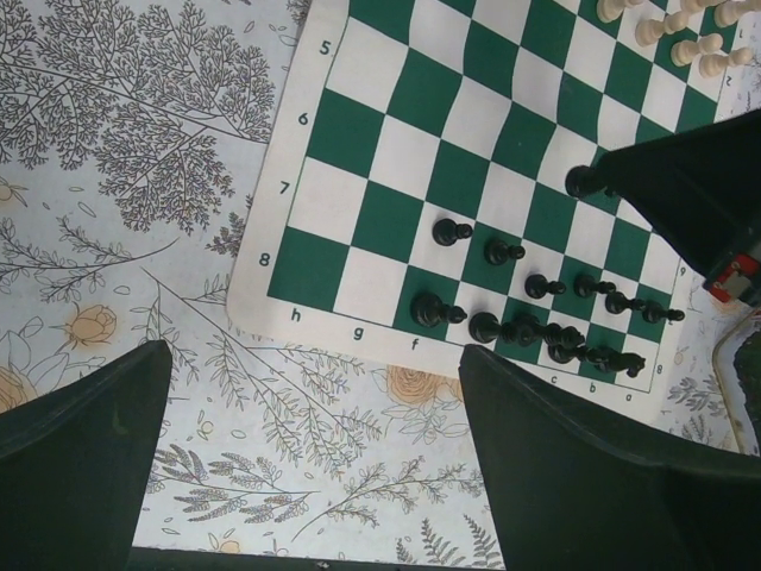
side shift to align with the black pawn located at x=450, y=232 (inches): right by 3
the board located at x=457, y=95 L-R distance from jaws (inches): right by 3
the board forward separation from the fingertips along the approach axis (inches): 8
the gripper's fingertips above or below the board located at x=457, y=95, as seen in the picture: below
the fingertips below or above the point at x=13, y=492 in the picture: above
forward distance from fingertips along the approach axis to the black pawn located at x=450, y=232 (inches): 5
